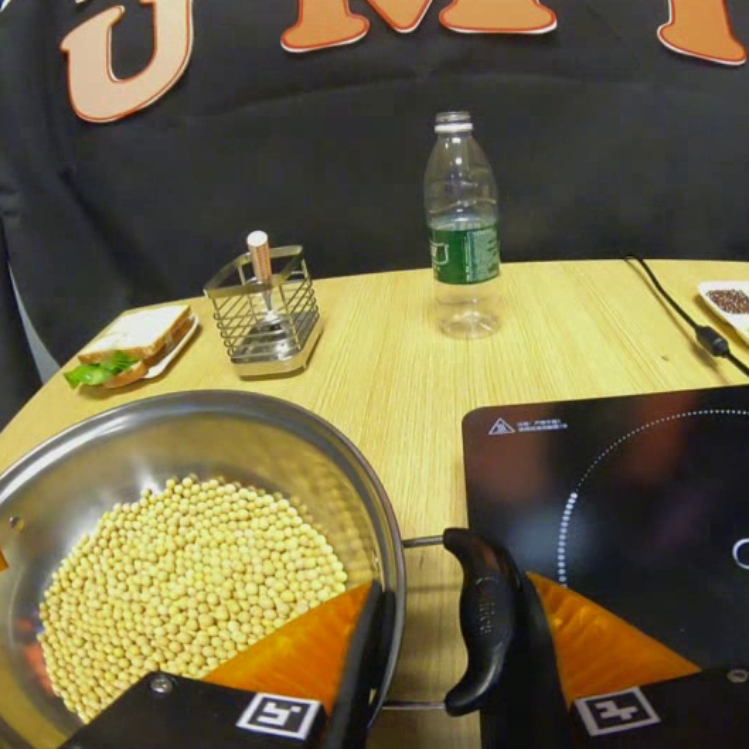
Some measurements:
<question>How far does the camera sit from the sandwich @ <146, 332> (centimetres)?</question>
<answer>43</answer>
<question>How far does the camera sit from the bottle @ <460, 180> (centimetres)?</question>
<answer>35</answer>
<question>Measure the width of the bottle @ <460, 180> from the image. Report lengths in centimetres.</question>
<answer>6</answer>
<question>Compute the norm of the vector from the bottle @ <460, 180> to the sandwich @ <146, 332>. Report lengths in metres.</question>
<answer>0.38</answer>
